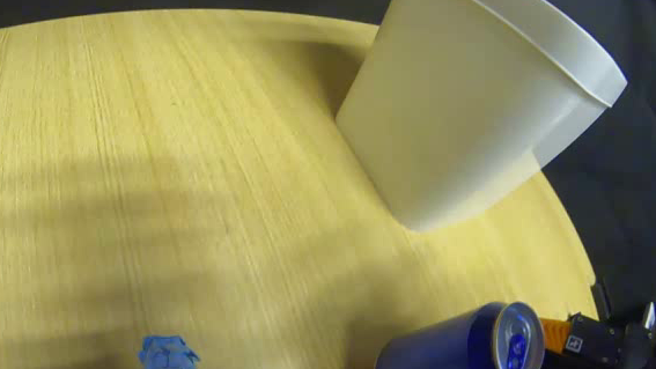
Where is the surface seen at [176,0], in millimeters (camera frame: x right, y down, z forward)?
(-166, -282, 406)

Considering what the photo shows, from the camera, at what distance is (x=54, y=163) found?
0.712 ft

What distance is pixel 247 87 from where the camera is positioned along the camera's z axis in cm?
36.5

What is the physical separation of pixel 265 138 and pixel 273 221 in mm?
95

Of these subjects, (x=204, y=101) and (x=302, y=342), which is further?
(x=204, y=101)

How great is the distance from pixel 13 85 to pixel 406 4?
366mm

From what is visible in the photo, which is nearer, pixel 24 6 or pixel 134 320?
pixel 134 320

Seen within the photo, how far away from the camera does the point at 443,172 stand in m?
0.304

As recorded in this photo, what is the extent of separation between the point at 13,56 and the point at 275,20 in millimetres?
350

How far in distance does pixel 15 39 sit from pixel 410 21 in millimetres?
411

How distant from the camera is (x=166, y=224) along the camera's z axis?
0.235 meters

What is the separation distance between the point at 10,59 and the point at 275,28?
337 millimetres

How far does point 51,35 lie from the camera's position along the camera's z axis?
30.5 cm

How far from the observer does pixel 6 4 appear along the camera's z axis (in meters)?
0.270

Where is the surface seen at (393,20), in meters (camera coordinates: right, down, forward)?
(0.073, -0.161, 0.300)

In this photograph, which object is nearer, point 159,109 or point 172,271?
point 172,271

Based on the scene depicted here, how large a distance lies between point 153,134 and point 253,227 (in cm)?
12.2

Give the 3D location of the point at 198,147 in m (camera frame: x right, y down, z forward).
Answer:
(-0.104, -0.036, 0.290)

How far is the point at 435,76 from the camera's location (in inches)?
11.21

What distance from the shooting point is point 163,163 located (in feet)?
0.871

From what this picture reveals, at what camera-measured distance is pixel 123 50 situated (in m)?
0.326
